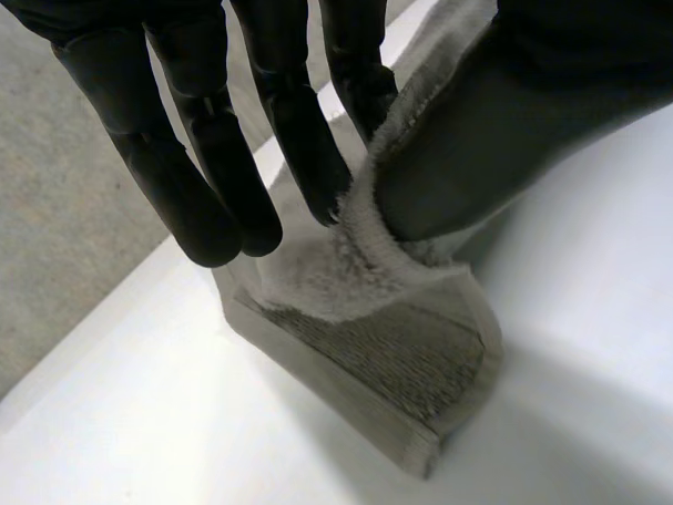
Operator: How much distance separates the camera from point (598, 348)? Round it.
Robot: roughly 0.14 m
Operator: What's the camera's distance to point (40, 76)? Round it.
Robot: roughly 0.55 m
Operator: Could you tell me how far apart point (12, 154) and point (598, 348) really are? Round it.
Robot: roughly 0.67 m
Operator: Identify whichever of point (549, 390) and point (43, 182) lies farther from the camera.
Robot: point (43, 182)
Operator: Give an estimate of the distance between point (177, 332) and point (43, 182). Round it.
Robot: roughly 0.36 m
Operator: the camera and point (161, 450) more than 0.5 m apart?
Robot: no
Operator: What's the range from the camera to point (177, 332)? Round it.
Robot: roughly 0.37 m
